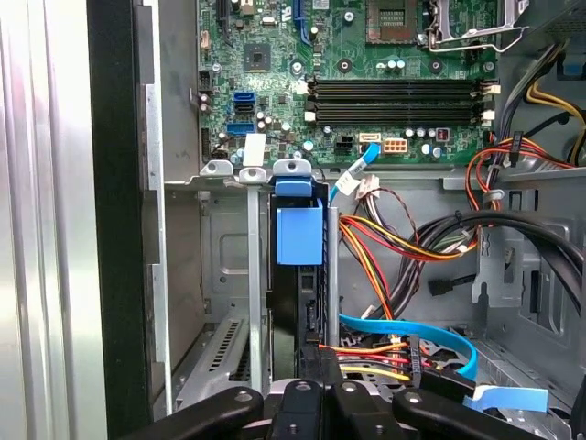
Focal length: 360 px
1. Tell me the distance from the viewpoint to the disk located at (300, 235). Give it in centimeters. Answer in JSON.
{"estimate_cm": 16.9}
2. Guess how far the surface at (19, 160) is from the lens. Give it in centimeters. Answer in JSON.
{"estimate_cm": 32.4}
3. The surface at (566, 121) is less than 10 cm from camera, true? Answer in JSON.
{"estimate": false}
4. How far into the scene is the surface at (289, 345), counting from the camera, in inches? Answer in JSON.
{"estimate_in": 7.0}
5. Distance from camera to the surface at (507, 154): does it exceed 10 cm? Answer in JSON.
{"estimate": true}
